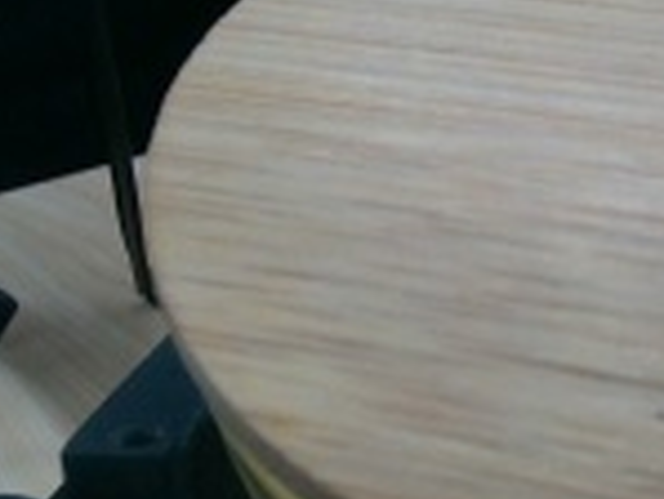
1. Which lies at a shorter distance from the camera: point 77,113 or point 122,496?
point 122,496
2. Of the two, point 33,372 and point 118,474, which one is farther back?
point 33,372
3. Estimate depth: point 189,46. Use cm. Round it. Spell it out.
one hundred forty-seven centimetres
